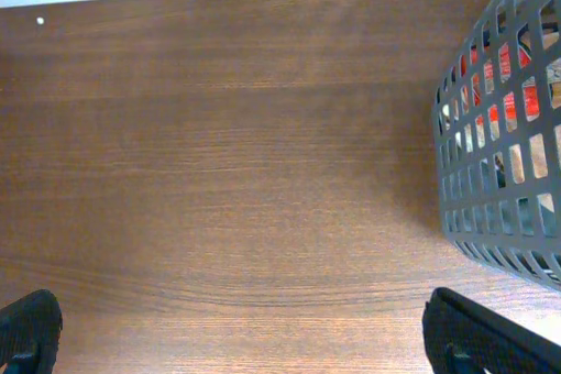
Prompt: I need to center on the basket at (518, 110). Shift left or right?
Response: right

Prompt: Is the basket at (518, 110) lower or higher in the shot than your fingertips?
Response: higher

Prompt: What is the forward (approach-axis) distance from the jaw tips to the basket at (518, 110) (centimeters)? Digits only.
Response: 15.4

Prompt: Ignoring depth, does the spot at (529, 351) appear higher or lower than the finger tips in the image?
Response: lower

